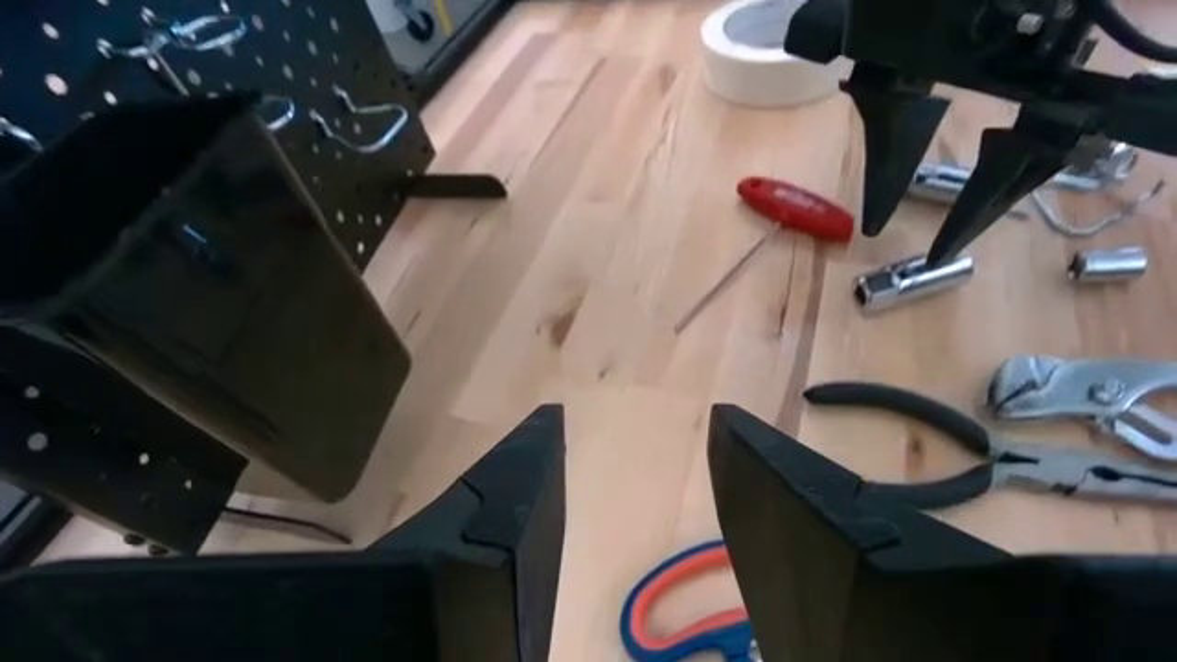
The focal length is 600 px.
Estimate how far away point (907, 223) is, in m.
0.351
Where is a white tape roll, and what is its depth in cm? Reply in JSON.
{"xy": [754, 74], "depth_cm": 43.4}
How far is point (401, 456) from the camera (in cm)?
30.9
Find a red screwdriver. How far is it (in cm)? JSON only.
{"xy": [791, 205], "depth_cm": 35.6}
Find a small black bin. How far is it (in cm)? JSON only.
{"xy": [177, 273], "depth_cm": 15.9}
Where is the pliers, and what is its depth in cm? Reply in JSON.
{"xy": [1036, 467], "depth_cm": 24.2}
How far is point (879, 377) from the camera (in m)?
0.290
